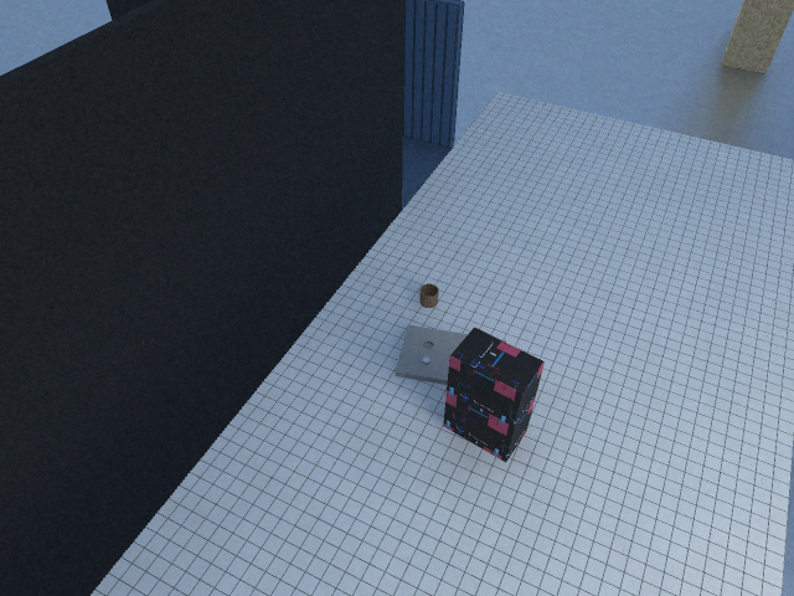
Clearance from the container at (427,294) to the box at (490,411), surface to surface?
0.190 m
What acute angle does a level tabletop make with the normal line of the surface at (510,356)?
90°
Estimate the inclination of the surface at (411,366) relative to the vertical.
89°
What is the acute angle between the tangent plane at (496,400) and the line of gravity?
0°
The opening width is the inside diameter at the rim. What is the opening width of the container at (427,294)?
0.028 m
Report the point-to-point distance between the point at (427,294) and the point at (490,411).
0.320 m
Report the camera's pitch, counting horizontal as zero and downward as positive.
45°
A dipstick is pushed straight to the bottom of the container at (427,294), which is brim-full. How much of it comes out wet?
0.023 m
